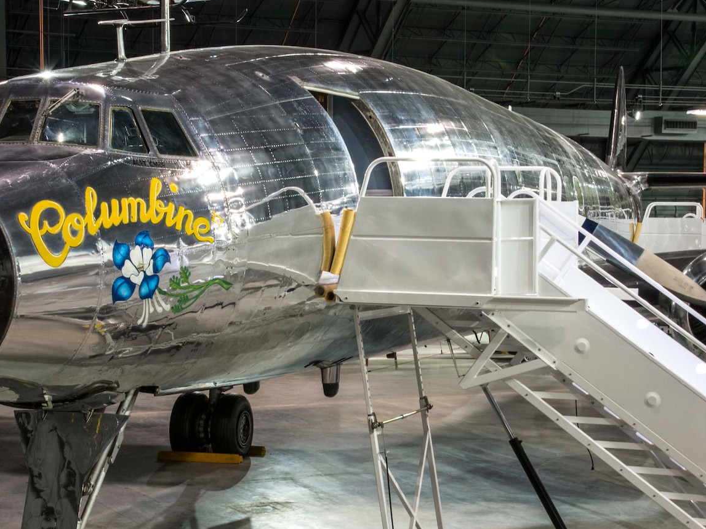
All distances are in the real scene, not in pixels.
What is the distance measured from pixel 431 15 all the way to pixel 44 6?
1374 centimetres

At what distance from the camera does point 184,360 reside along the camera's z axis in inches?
283

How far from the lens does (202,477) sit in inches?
582

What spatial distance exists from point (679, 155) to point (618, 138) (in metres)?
25.7

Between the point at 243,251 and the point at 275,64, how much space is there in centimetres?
242

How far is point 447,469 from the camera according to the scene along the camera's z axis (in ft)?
50.8

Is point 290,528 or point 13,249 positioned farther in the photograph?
point 290,528

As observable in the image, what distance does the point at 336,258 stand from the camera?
7736 mm

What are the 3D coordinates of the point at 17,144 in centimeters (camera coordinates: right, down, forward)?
(-221, -79, 682)

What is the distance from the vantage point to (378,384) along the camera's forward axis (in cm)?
2454

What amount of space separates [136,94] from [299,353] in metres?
2.61

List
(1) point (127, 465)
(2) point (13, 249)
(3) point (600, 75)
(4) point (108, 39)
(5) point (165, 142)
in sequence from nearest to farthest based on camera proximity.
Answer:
(2) point (13, 249), (5) point (165, 142), (1) point (127, 465), (4) point (108, 39), (3) point (600, 75)

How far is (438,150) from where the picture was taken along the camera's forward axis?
9980mm

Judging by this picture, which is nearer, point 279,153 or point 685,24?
point 279,153

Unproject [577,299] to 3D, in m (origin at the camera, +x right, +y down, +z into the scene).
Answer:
(1.49, 0.24, 6.92)

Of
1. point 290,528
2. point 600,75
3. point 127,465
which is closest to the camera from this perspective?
point 290,528

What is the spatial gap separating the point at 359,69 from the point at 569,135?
109 feet

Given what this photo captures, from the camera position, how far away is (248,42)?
38.6m

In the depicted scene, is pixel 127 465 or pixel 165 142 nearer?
pixel 165 142

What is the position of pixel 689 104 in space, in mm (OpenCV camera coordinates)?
(14155, -6711, 44416)

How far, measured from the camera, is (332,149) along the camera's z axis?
8448mm

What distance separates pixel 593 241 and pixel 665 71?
38468 mm

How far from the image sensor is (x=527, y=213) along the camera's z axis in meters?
7.28
